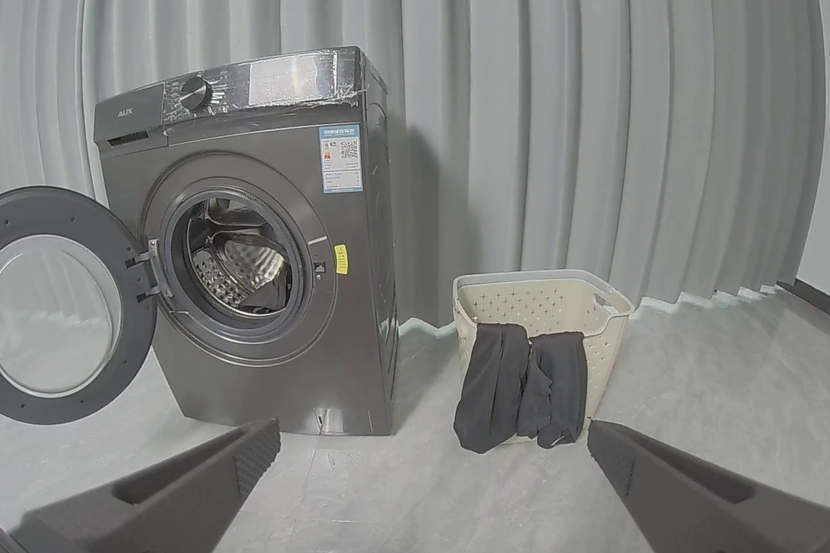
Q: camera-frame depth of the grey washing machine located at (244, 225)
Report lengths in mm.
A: roughly 868 mm
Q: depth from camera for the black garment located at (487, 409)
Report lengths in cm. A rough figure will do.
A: roughly 59 cm
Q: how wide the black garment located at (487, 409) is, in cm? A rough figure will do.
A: roughly 11 cm
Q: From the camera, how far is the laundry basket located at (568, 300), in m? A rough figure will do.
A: roughly 0.87 m
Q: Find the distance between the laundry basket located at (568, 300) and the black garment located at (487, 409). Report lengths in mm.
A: roughly 428 mm
